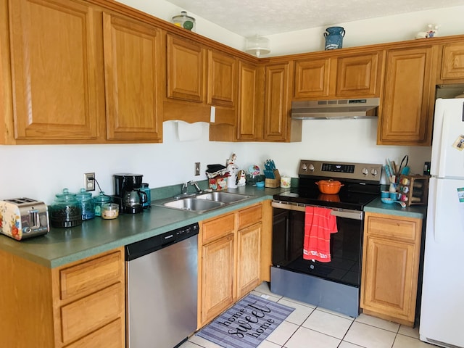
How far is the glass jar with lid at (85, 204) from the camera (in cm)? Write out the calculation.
Endpoints: (82, 188), (90, 219)
Real size ≈ 20.0 cm
Size in the image = √((90 - 82)² + (219 - 188)²) = 32 px
Focal length ≈ 350 px
Depth = focal length × real size / size in the image = 350 × 20.0 / 32 = 218.8 cm
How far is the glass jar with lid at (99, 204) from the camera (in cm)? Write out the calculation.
Endpoints: (100, 191), (100, 216)
Real size ≈ 16.3 cm
Size in the image = 216 - 191 = 25 px
Depth = focal length × real size / size in the image = 350 × 16.3 / 25 = 228.2 cm
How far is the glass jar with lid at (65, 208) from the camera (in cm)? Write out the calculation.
Endpoints: (65, 188), (65, 228)
Real size ≈ 22.5 cm
Size in the image = 228 - 188 = 40 px
Depth = focal length × real size / size in the image = 350 × 22.5 / 40 = 196.9 cm
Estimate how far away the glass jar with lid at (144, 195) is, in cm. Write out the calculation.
Endpoints: (143, 182), (148, 207)
Real size ≈ 18.4 cm
Size in the image = √((148 - 143)² + (207 - 182)²) = 25 px
Depth = focal length × real size / size in the image = 350 × 18.4 / 25 = 257.6 cm
